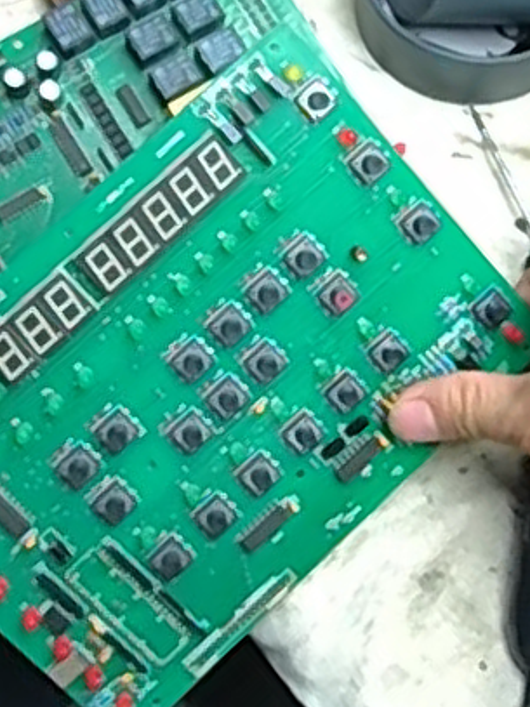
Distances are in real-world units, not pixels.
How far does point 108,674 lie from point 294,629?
7.1 centimetres

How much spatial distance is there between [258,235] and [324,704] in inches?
7.21

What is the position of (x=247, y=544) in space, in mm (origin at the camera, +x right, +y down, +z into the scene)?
(-6, 68, 393)

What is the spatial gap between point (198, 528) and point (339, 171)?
0.139 m

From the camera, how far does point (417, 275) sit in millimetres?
381

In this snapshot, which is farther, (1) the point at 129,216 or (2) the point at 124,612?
(2) the point at 124,612

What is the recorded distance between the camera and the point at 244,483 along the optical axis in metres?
0.386

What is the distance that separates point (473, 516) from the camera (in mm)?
411

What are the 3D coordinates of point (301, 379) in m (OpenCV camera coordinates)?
(0.013, 0.009, 0.383)

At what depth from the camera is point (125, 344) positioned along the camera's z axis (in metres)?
0.365

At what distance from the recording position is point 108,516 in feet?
1.241

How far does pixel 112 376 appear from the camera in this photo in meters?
0.367

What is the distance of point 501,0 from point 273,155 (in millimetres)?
135

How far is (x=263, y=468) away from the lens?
385 mm

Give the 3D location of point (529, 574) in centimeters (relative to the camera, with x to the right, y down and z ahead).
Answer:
(9.5, 7.8, 38.8)

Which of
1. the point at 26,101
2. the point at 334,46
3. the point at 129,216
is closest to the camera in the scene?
the point at 129,216

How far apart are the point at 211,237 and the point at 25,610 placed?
0.479 ft

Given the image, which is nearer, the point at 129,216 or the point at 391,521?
the point at 129,216

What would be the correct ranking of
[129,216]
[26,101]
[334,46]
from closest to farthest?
[129,216]
[26,101]
[334,46]

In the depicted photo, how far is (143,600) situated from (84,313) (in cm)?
11.1

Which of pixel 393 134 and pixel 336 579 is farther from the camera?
pixel 393 134

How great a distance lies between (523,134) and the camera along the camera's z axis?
17.94 inches

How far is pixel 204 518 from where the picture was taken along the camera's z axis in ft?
1.270
